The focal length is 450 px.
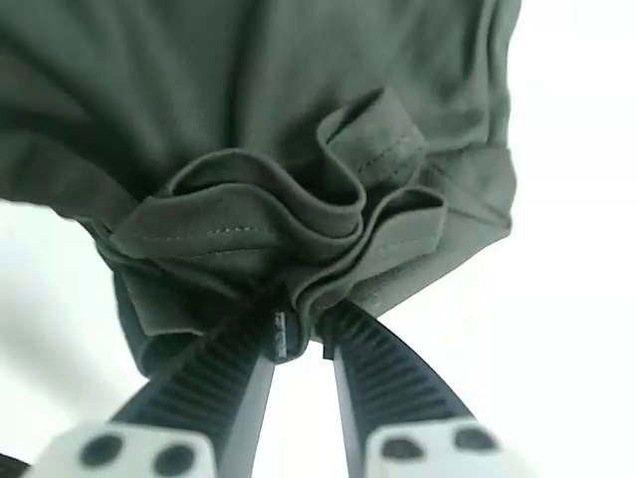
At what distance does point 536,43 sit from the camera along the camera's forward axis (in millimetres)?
151

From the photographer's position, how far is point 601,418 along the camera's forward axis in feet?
0.75

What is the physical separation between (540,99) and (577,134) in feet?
0.07

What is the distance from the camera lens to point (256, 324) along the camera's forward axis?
0.379 ft

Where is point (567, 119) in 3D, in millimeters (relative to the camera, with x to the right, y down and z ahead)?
(86, -43, 163)

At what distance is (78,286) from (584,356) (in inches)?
9.43

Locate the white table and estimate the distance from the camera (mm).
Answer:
(582, 250), 187 mm

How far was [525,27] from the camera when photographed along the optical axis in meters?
0.15

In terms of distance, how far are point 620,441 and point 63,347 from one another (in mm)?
293

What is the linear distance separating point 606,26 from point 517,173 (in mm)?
55

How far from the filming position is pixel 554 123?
16.4 cm

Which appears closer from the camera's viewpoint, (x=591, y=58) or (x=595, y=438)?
(x=591, y=58)

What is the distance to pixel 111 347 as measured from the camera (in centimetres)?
22.7

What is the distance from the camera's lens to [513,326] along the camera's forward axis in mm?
206

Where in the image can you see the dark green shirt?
[280,130]

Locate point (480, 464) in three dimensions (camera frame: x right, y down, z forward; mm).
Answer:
(24, 35, 71)

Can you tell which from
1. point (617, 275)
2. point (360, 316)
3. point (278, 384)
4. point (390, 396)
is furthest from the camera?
point (278, 384)

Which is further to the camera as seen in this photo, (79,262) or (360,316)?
(79,262)

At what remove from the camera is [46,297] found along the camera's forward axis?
0.706 ft
